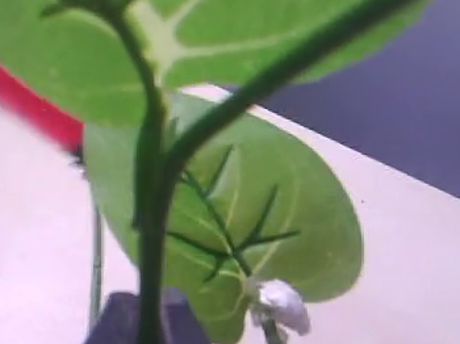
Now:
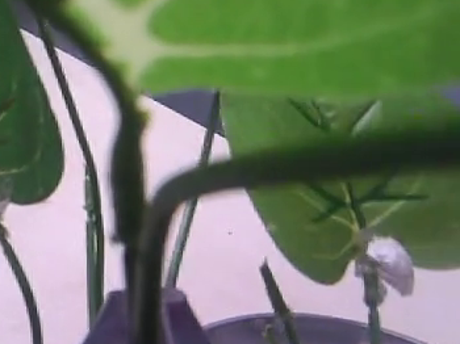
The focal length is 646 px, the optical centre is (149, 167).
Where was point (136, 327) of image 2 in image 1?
on the gripper
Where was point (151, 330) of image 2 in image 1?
on the gripper
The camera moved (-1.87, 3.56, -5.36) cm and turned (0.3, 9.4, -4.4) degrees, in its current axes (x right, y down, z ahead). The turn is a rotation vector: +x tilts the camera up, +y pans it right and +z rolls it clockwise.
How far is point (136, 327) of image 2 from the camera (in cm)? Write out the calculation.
Same point in image 1: it moves with the camera, so can't triangulate
Estimated depth: about 10.0 cm
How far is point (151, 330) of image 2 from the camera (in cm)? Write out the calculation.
Same point in image 1: it moves with the camera, so can't triangulate
Estimated depth: about 10.0 cm
